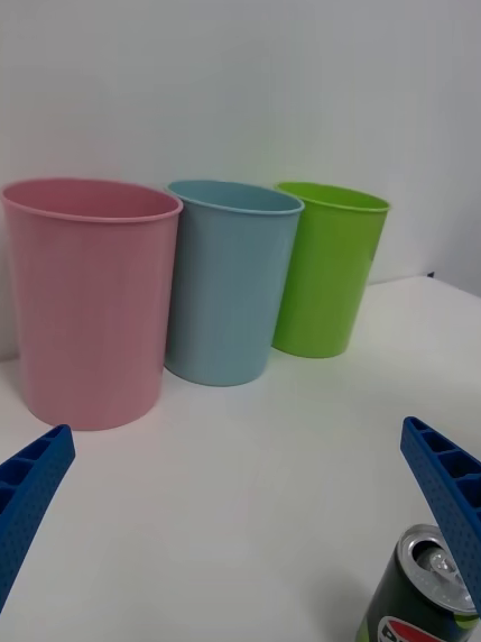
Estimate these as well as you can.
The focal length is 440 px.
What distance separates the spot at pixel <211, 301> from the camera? 50 cm
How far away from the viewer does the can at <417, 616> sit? 24 cm
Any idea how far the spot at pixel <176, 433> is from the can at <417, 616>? 28 cm
